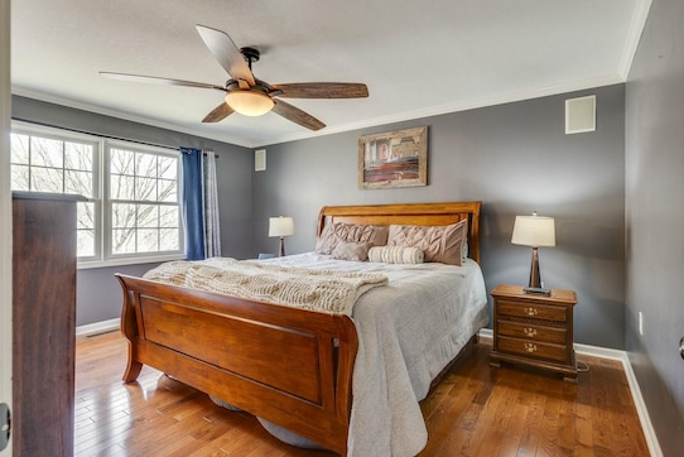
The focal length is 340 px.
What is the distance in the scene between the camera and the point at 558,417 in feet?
6.54

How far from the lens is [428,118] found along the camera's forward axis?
12.3 feet

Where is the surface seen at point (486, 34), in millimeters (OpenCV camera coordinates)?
(988, -1320, 2233)

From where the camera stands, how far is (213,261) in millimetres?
2647

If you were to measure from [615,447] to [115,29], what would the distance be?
387cm

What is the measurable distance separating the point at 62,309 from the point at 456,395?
227cm

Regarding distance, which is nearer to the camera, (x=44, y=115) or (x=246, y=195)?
(x=44, y=115)

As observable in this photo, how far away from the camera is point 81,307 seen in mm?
3781

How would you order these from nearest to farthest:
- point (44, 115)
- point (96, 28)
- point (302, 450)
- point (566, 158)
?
point (302, 450)
point (96, 28)
point (566, 158)
point (44, 115)

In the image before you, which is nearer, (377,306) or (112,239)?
(377,306)

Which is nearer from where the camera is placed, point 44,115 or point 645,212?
point 645,212

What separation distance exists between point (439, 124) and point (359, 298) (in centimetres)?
273

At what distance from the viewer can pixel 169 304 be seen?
88.2 inches

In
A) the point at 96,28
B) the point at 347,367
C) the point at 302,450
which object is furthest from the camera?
the point at 96,28

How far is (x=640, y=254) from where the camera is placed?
2.06 m

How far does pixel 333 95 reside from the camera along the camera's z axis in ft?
8.00

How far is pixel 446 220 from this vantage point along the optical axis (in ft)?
11.3

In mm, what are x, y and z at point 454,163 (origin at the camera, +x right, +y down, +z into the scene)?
(1225, -701, 3574)

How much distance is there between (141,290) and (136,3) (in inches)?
69.8

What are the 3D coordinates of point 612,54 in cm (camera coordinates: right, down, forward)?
(204, -131, 240)

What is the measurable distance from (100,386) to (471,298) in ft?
9.42

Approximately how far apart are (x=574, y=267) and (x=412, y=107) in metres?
2.27

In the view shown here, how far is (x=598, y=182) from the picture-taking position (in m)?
2.78
